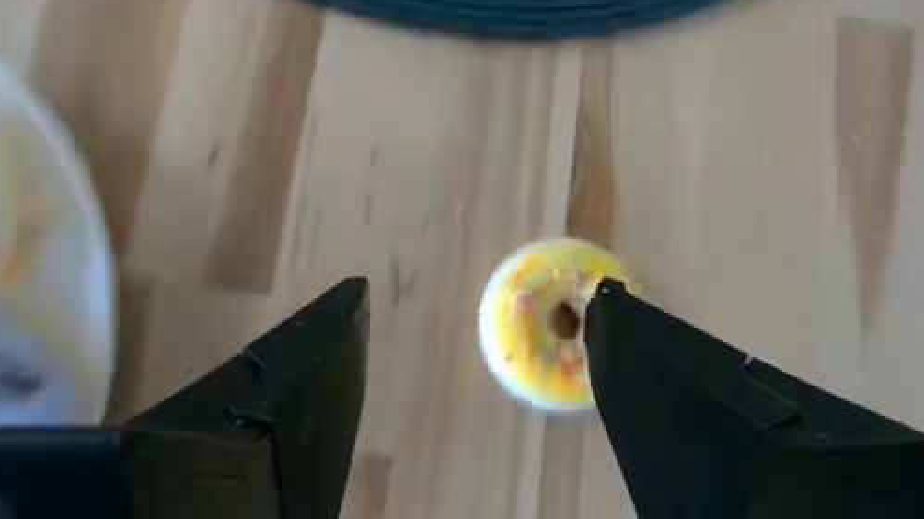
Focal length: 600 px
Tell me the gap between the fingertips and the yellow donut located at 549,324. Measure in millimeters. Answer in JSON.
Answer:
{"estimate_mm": 73}
